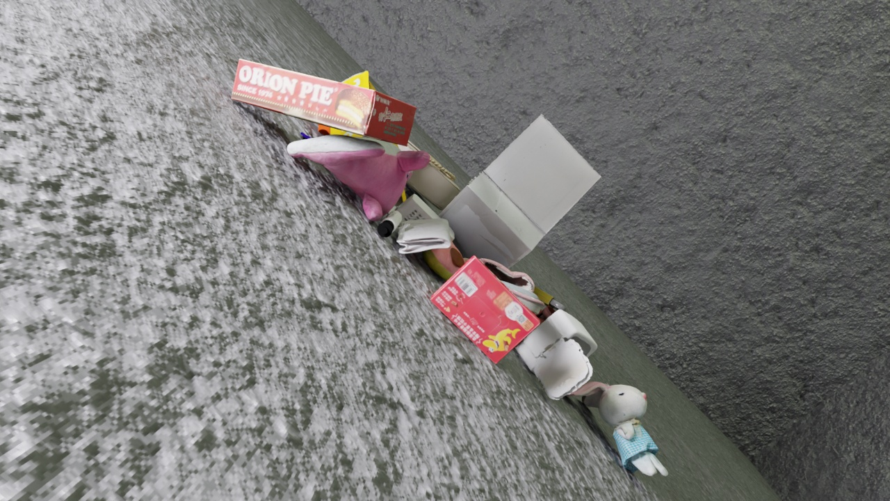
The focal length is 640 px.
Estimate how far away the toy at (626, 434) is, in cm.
105.9
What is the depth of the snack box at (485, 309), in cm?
89.7
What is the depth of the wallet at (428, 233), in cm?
100.2
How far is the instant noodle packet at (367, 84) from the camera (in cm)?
116.5
